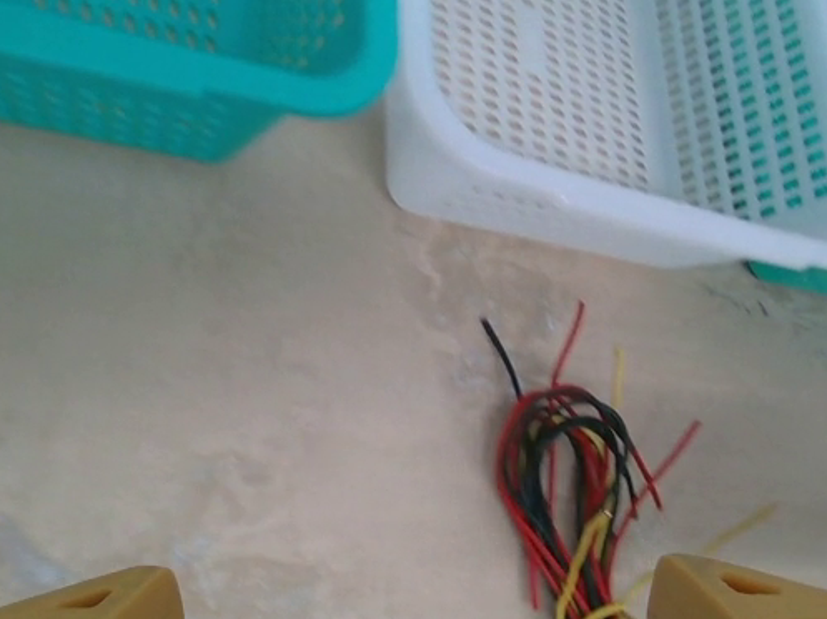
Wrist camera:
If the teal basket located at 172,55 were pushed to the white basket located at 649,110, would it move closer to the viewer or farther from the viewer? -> farther
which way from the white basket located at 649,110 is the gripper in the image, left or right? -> left
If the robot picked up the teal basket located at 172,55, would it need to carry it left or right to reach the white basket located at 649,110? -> right
